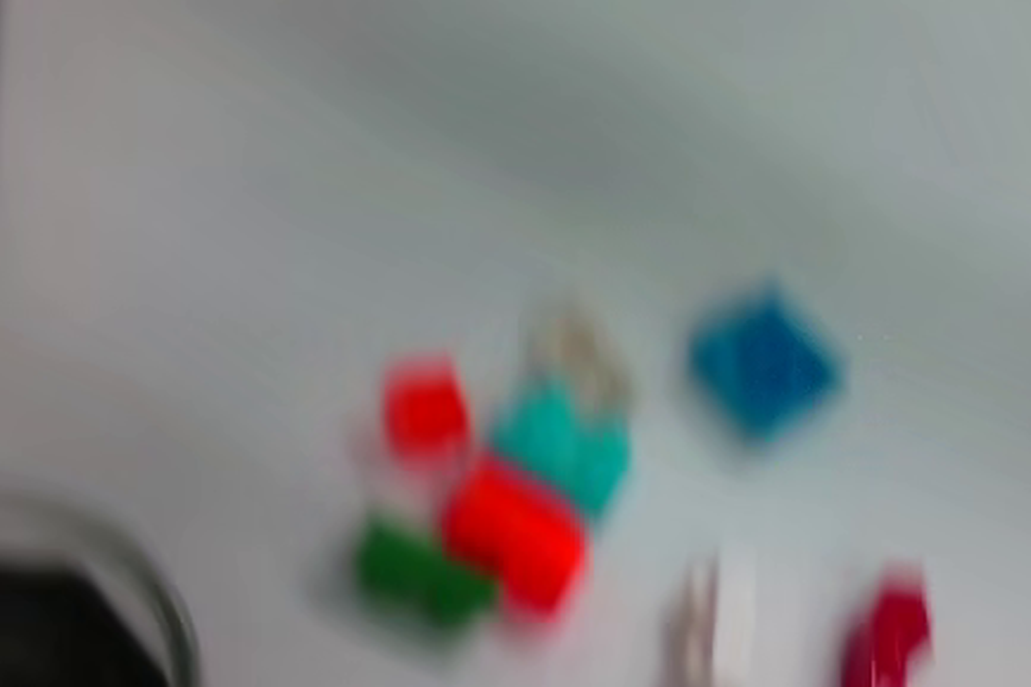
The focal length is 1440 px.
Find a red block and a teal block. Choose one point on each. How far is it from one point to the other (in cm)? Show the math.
Red block: at (507, 528), depth: about 31.1 cm
Teal block: at (576, 457), depth: about 32.2 cm
Gap across the image: about 2.0 cm
Depth gap = 32.2 - 31.1 = 1.1 cm
Straight-line distance = sqrt(gap across the image^2 + depth gap^2) = sqrt(2.0^2 + 1.1^2) = 2.3 cm
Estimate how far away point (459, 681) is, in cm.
30.3
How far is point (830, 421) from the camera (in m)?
0.381
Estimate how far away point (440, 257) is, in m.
0.372
